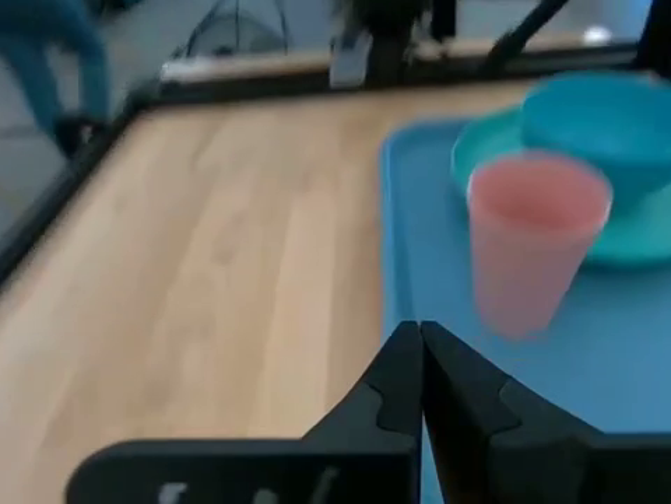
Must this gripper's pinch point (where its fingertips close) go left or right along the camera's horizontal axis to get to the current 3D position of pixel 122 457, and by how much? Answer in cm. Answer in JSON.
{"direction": "left", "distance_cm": 3.6}

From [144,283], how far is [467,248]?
0.290 meters

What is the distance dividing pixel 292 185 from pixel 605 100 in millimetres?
325

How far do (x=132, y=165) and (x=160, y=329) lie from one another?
0.285m

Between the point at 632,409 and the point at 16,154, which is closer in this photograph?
the point at 632,409

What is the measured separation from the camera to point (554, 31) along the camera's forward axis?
72.0 cm

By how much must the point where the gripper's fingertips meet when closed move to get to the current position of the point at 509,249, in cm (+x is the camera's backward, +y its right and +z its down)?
(-15.0, 8.3, -2.2)

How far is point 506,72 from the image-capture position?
2.058 ft

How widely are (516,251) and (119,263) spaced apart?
1.184 ft

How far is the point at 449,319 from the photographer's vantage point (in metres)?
0.341

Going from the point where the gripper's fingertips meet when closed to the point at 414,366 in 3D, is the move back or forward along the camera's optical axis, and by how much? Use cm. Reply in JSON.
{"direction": "back", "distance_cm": 2.9}

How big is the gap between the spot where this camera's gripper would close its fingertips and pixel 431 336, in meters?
0.014

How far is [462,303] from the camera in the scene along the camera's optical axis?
35.1 cm

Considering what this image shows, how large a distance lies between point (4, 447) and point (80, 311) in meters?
0.117

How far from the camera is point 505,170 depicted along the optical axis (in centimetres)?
28.4

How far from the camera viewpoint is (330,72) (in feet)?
2.246

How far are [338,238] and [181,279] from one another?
147mm

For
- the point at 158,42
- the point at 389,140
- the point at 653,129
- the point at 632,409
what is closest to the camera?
the point at 632,409

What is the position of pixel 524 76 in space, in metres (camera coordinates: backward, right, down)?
(-0.627, 0.271, -0.251)

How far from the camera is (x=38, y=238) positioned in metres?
0.485

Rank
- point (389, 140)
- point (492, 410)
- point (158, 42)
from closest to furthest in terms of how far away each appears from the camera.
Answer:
1. point (492, 410)
2. point (389, 140)
3. point (158, 42)

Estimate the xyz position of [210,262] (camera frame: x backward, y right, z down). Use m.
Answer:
(-0.429, -0.115, 0.010)

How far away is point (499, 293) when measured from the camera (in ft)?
0.960

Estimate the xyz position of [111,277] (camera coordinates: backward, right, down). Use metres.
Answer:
(-0.431, -0.205, 0.024)

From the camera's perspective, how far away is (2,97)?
336.7cm

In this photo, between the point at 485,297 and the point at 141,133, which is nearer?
the point at 485,297

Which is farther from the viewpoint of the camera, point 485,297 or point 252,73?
point 252,73
